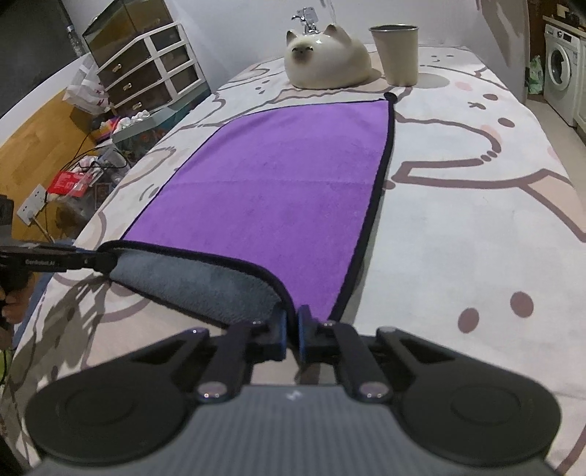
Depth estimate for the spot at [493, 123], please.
approximately 9.8 in
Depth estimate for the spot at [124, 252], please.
approximately 10.0 in
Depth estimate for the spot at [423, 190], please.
approximately 8.5 in
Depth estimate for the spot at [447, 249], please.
approximately 6.9 in
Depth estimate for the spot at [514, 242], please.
approximately 6.3 in
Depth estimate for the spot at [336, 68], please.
approximately 15.2 in
